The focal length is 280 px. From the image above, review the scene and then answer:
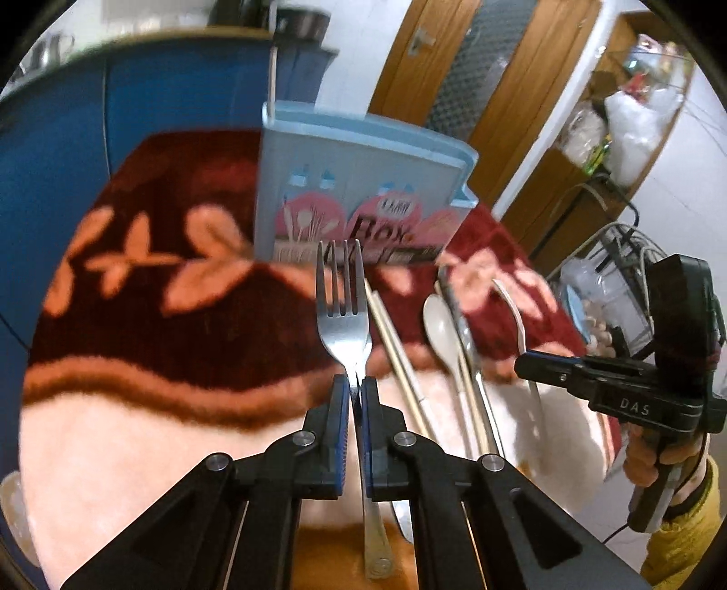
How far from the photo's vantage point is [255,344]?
0.164 metres

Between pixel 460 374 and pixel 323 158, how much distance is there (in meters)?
0.177

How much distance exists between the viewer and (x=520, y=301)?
0.935 feet

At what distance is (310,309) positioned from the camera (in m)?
0.193

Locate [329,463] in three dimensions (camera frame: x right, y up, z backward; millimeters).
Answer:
(-8, -43, -70)

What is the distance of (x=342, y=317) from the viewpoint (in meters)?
0.129

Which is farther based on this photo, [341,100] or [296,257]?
[341,100]

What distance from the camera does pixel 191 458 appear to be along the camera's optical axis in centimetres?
11.2

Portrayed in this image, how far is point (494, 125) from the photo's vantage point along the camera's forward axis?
108.0 cm

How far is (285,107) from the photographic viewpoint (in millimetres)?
164

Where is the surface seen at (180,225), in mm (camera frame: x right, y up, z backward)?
(-160, 77, -209)

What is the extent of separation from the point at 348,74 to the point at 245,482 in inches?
63.91

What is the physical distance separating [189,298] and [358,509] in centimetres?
16.7

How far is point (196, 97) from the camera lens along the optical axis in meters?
0.487

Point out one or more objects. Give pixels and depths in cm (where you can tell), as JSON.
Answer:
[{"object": "beige spoon", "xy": [439, 327], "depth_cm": 20.6}, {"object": "steel fork", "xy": [344, 330], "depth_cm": 12.7}, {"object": "wooden door", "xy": [455, 59]}, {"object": "light blue utensil box", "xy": [364, 182], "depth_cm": 17.3}]

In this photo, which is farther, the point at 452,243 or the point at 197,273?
the point at 452,243

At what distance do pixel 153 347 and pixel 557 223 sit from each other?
0.760 m
